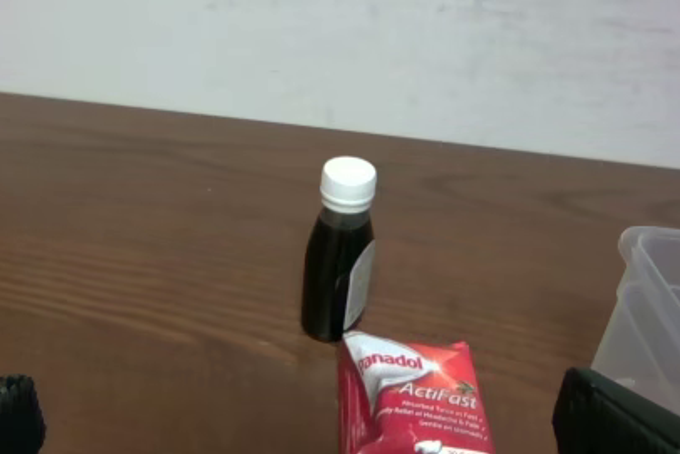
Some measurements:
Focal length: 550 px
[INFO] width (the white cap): 1.1 inches
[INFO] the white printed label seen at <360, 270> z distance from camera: 12.6 inches
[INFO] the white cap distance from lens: 11.6 inches
